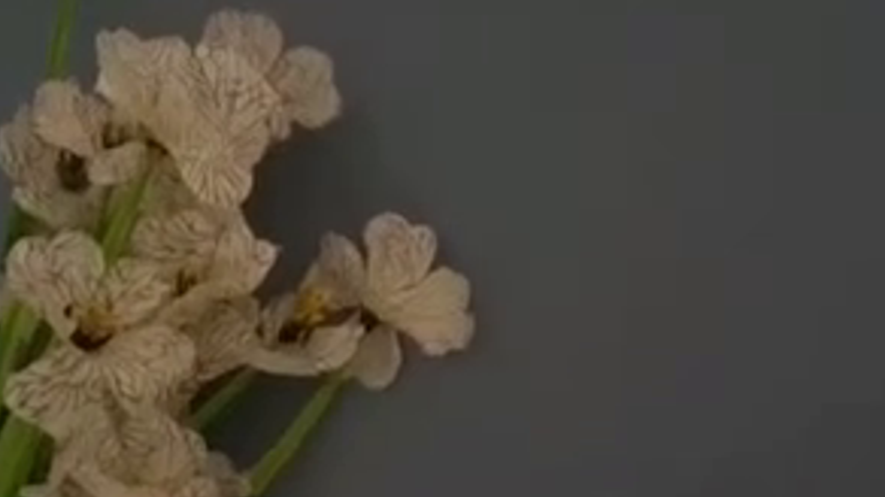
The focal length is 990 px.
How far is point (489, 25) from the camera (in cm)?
19.7
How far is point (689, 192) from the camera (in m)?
0.179
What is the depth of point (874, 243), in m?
0.167
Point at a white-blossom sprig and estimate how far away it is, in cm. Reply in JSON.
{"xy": [116, 356], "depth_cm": 17.0}
